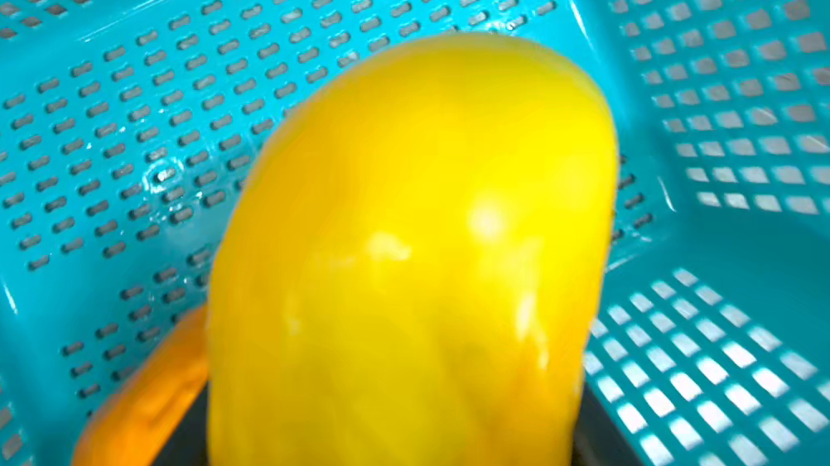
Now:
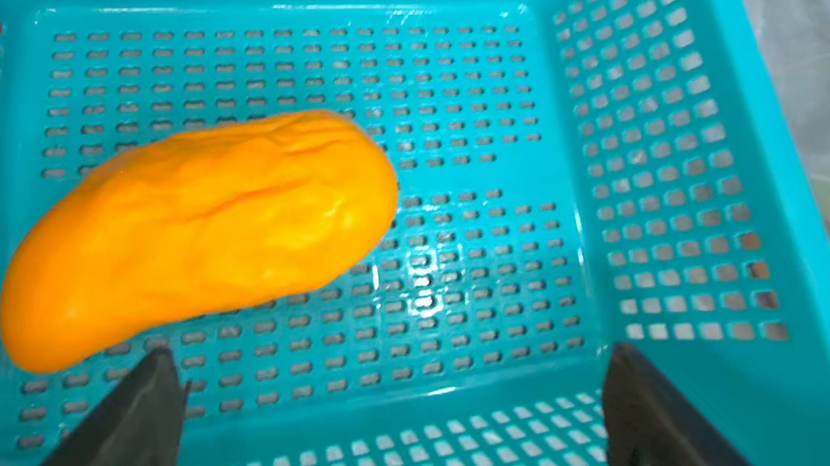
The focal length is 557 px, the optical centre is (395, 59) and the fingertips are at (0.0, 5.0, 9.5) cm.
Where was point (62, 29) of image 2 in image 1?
out of view
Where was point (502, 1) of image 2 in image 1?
out of view
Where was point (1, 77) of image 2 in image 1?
out of view
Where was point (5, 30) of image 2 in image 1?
out of view
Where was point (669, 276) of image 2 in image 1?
[729, 118]
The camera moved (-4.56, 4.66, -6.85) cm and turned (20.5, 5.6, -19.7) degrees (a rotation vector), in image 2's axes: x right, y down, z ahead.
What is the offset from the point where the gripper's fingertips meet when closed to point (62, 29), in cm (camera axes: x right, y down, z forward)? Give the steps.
Same point in image 1: out of view, so can't triangulate
Depth ≈ 27.5 cm
Right of the camera = (x − centre x) × depth / focal length = (62 − 395) × 27.5 / 557 = -16.4 cm
Down from the camera = (y − centre y) × depth / focal length = (29 − 59) × 27.5 / 557 = -1.5 cm
From the fingertips = (right, down, depth) − fingertips = (-16.4, -1.5, 27.5) − (0.0, 5.0, 9.5) = (-16.4, -6.5, 18.0) cm
Between the fingers? no
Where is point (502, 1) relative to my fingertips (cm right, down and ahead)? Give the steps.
Same point in image 1: out of view, so can't triangulate
Depth ≈ 33.7 cm
Right of the camera ≈ 6.4 cm
Down from the camera ≈ -3.3 cm
From the fingertips = (right, down, depth) − fingertips = (6.4, -3.3, 33.7) − (0.0, 5.0, 9.5) = (6.4, -8.3, 24.2) cm
Between the fingers? no
